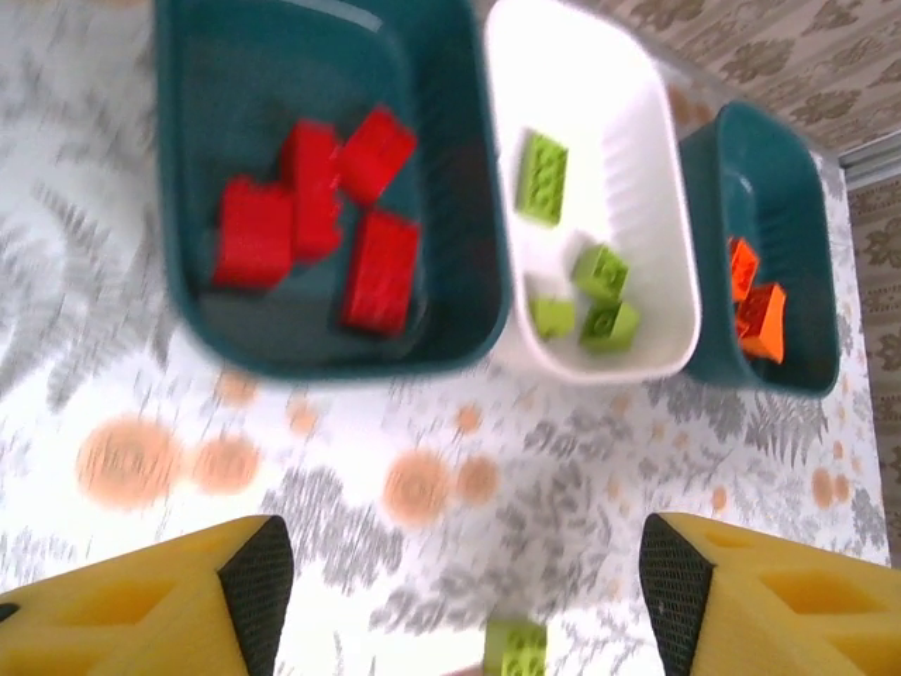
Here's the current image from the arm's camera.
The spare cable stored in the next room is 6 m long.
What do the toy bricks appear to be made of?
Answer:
Plastic
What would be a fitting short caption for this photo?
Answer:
Sorting toy bricks by colour
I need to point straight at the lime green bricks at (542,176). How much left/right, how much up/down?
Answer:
I'd say 0.060 m to the right and 0.005 m up.
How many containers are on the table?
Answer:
There are three containers on the table.
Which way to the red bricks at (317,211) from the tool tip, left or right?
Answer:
Looks like left.
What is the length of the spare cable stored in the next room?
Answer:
6 m
